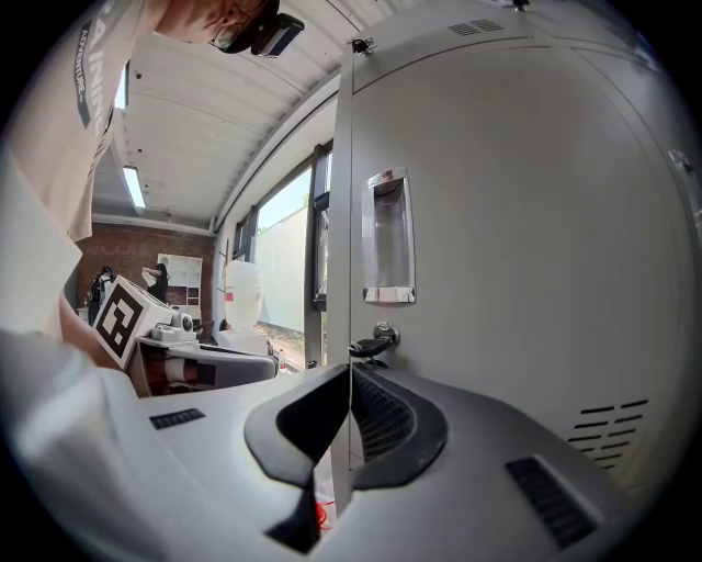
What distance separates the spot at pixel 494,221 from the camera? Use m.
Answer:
0.08 meters
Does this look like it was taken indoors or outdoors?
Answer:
Indoors, in a room
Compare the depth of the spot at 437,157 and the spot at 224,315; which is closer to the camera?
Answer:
the spot at 437,157
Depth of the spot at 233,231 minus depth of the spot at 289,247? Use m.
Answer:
1.22 meters
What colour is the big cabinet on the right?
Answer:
Light grey
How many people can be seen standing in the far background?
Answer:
There are two people standing in the far background.
